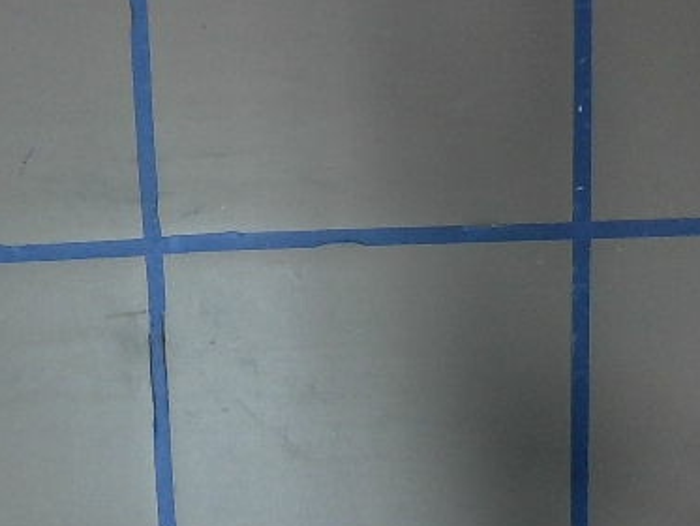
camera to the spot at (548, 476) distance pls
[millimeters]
515 mm

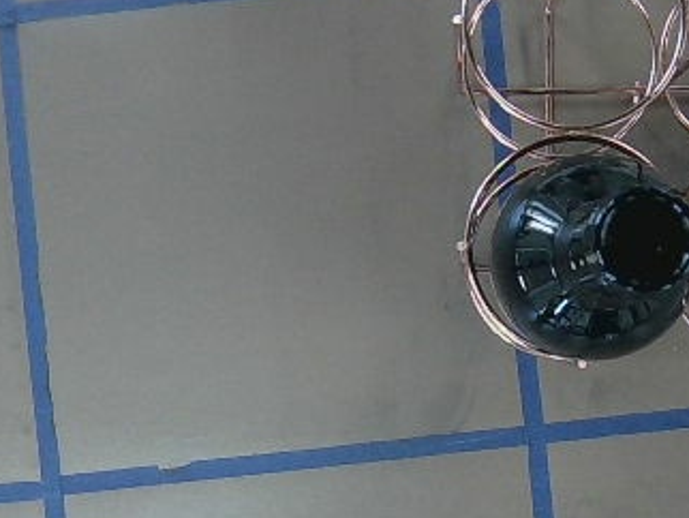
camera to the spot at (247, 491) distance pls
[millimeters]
500 mm

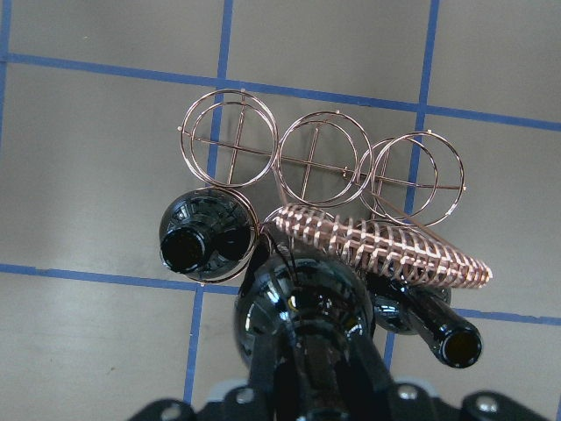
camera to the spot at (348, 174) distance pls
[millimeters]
476 mm

